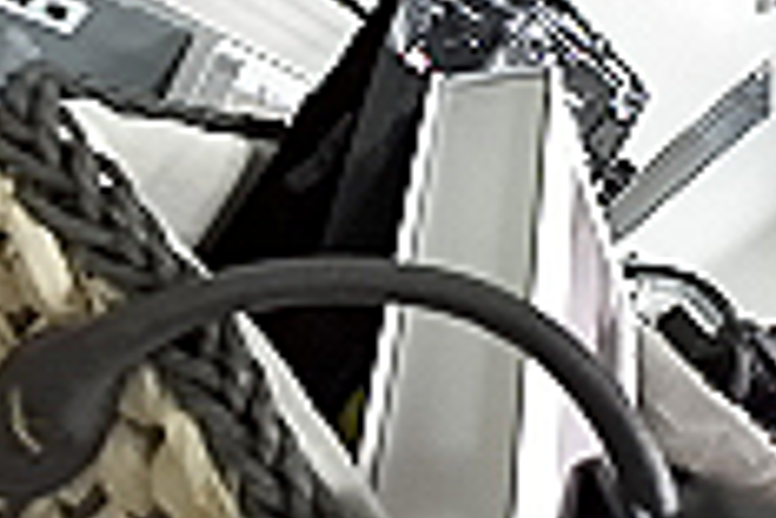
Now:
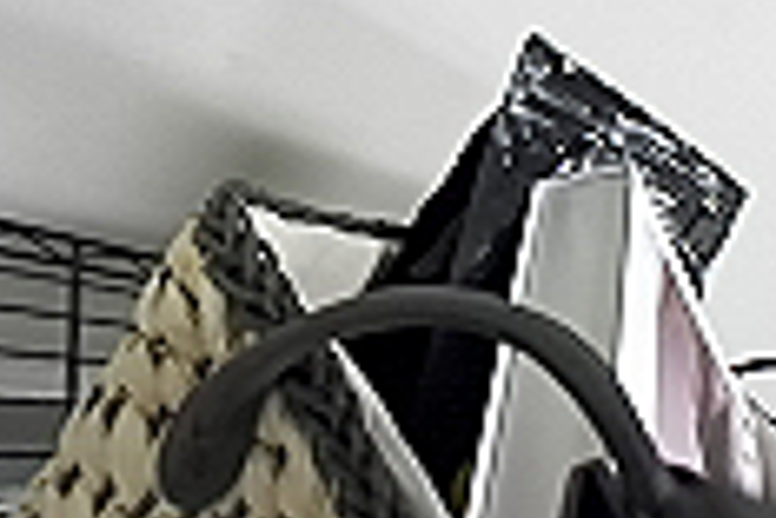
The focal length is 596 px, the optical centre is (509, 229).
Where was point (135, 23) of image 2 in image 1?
out of view
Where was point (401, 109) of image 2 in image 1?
out of view
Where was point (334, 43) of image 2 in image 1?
out of view
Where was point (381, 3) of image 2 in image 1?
out of view
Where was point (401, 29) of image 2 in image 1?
out of view
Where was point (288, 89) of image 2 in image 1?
out of view
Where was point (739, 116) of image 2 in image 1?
out of view
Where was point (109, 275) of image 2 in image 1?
out of view
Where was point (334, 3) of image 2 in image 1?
out of view
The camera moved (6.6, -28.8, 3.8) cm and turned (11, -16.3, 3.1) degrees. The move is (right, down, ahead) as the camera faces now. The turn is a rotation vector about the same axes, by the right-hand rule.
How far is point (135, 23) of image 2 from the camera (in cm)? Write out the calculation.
Same point in image 1: out of view, so can't triangulate
Estimated depth ≈ 36.7 cm
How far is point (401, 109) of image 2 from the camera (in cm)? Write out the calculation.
Same point in image 1: out of view, so can't triangulate
Estimated depth ≈ 49.1 cm
